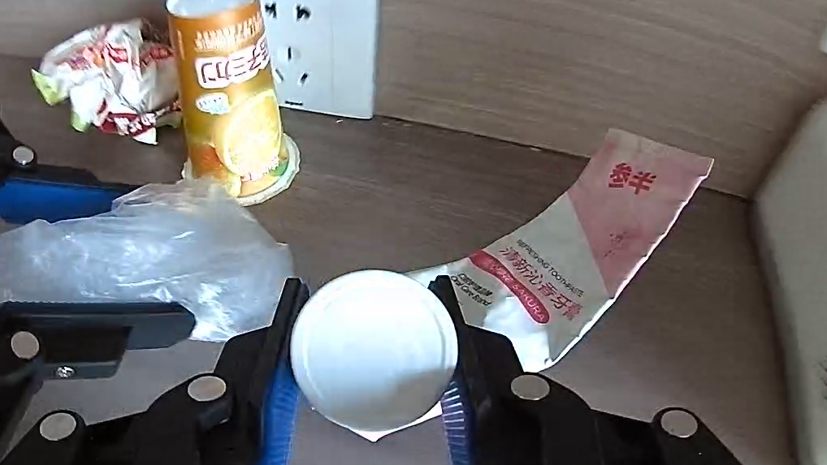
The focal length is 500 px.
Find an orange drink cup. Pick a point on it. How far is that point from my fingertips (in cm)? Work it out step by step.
Where the fingertips would meet: pixel (371, 313), depth ~ 12.9 cm
Orange drink cup: pixel (240, 148), depth ~ 20.1 cm
Ahead = object depth - fingertip depth = 20.1 - 12.9 = 7.2 cm
Right of the fingertips ~ -5.3 cm
Down from the fingertips ~ -4.7 cm
Total distance = sqrt(ahead**2 + right**2 + down**2) = sqrt(7.2**2 + (-5.3)**2 + (-4.7)**2) = 10.1 cm
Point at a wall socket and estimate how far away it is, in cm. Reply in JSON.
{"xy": [318, 6], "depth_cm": 23.2}
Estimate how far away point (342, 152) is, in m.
0.24
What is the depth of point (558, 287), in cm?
13.7
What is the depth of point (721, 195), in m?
0.23
